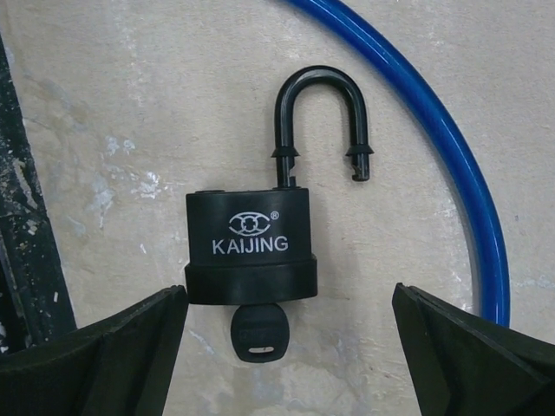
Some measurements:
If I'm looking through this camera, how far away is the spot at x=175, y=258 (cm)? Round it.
Approx. 19 centimeters
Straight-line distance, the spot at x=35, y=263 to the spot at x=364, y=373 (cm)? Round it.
Approx. 18 centimeters
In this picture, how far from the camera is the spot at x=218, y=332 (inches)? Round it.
Approx. 8 inches
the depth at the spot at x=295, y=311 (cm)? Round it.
Approx. 19 centimeters
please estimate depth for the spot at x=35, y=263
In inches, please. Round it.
Approx. 8 inches
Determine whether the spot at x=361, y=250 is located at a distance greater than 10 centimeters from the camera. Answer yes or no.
Yes
